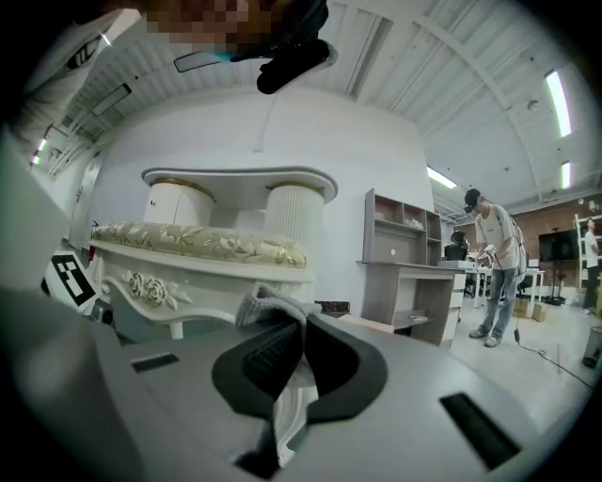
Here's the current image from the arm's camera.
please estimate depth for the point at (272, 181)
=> 587 mm.
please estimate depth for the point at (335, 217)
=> 1112 mm.
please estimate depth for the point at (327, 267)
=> 1062 mm.
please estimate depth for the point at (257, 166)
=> 1089 mm.
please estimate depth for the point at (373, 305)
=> 895 mm.
